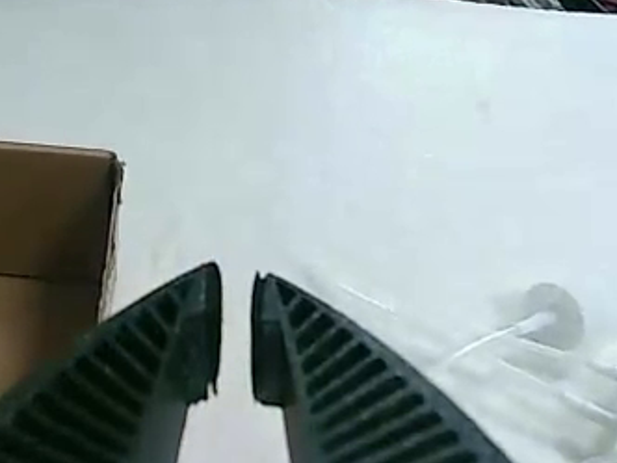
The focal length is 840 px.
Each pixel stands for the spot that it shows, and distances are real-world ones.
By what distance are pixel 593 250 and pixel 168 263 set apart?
0.523 feet

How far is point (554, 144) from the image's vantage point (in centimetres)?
37.4

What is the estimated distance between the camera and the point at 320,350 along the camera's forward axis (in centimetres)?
11.5

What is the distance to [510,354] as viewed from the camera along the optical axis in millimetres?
284

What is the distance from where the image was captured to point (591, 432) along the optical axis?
0.267 meters

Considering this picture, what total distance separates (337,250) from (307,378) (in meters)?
0.200

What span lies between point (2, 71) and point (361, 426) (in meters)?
0.320

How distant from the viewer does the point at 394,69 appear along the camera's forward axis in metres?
0.405

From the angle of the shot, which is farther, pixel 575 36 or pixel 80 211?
pixel 575 36

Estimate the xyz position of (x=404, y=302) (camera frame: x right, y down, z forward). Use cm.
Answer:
(3.3, 2.4, 29.4)

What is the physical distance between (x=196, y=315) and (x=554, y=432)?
0.561 ft

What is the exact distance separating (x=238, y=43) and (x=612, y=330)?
8.49 inches

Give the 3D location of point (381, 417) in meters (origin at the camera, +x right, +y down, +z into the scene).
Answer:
(0.008, 0.021, 0.100)

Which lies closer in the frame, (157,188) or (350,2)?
(157,188)

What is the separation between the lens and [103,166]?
24.4cm

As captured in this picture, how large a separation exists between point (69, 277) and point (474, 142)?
0.184m

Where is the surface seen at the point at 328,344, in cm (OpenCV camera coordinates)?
(0.3, 1.5, 11.6)

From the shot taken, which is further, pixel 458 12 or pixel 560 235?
pixel 458 12

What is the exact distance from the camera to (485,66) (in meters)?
0.416

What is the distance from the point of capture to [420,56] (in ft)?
1.366

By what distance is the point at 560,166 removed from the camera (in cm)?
36.3
